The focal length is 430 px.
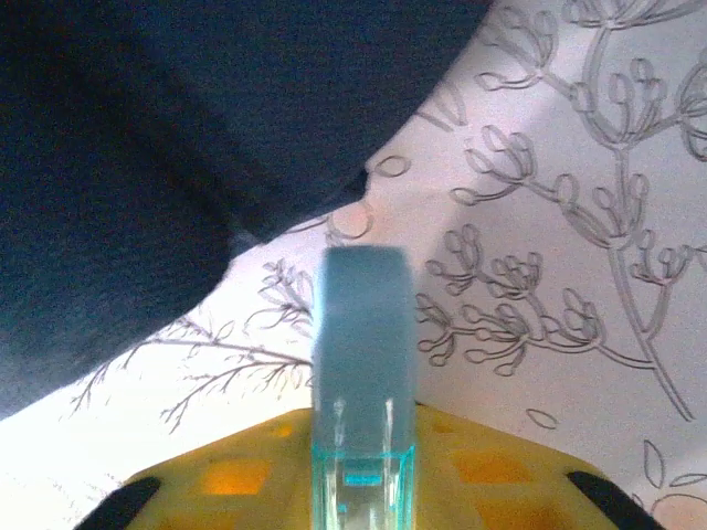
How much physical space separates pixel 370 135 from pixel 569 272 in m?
0.048

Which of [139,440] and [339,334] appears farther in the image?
[139,440]

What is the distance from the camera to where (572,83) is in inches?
3.28

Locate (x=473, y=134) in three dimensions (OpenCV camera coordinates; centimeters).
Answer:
(2.3, -2.6, 8.6)

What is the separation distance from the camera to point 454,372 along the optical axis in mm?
92

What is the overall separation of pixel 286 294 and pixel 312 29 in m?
0.052

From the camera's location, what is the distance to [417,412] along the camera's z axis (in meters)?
0.085

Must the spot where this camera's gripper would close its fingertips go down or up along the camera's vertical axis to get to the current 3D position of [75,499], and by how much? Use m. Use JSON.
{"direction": "down", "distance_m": 0.023}

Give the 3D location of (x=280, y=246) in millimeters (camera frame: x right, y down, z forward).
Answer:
(-17, -4, 93)

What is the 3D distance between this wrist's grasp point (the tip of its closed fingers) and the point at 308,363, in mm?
18

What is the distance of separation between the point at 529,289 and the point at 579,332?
0.044ft

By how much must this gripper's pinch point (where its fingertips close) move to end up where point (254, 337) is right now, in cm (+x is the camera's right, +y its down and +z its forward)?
(-2.4, -1.9, 0.3)

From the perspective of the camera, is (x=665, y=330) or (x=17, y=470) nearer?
(x=665, y=330)

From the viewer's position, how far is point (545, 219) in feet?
0.284

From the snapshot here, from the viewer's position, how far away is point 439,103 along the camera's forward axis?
0.087 m

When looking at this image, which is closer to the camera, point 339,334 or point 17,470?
point 339,334

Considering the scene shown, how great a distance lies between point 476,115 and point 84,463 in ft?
0.399

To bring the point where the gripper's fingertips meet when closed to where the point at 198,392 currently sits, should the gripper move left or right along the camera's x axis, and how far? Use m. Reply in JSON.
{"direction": "left", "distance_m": 0.038}

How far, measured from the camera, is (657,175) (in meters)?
0.083

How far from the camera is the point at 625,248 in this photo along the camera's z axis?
0.279 ft

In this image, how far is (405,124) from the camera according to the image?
0.288 ft

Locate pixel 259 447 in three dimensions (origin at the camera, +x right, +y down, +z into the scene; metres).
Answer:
(-0.017, 0.031, 0.073)

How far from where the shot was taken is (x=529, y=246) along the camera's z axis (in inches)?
3.44

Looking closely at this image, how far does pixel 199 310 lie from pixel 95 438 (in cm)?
4.3

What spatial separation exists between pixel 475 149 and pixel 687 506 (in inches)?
3.38
